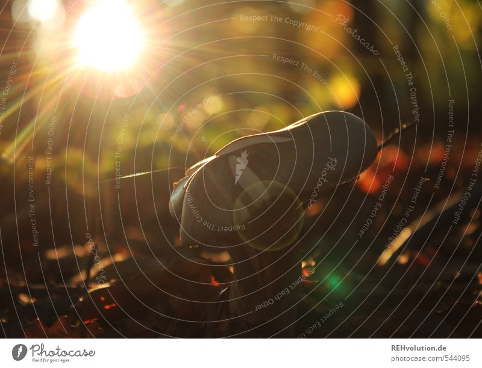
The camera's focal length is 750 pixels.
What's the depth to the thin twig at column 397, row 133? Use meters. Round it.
0.33

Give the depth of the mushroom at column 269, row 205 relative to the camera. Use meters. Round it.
0.25

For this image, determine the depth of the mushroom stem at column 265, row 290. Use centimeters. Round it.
26

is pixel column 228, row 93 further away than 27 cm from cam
yes

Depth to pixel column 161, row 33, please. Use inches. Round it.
14

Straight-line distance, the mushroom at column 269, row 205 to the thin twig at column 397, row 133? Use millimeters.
104

